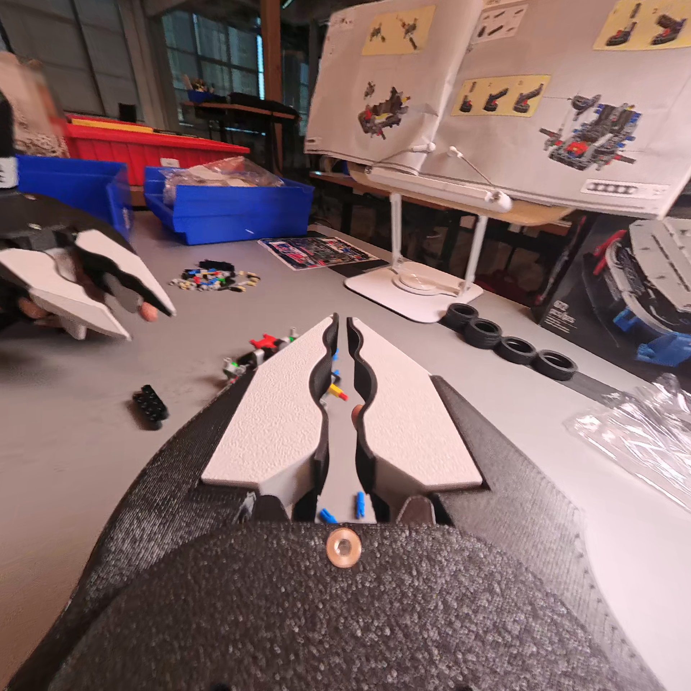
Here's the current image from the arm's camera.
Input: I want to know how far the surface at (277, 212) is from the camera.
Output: 0.608 m
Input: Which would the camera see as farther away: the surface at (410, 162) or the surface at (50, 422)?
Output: The surface at (410, 162)
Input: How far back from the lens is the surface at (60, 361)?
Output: 0.263 m
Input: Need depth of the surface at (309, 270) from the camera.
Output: 0.516 m
